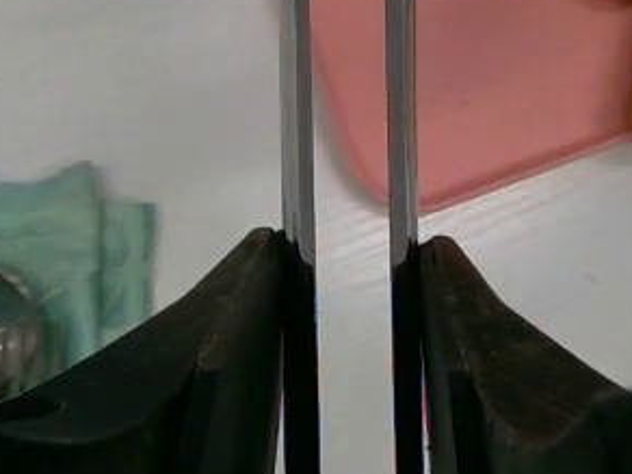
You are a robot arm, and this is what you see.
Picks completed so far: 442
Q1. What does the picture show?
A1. A gripper's two fingers are above a white surface with a flat pinkish-red item and a folded cloth on it.

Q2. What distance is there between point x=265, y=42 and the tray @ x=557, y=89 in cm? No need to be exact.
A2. 14 cm

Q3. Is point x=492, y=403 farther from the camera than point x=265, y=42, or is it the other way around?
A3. Point x=265, y=42 is deeper.

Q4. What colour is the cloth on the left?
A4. The cloth is a pale green.

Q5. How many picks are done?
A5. 442 picks

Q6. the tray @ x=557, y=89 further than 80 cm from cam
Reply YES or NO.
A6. NO

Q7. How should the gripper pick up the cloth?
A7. Pinch a raised fold and lift gently.

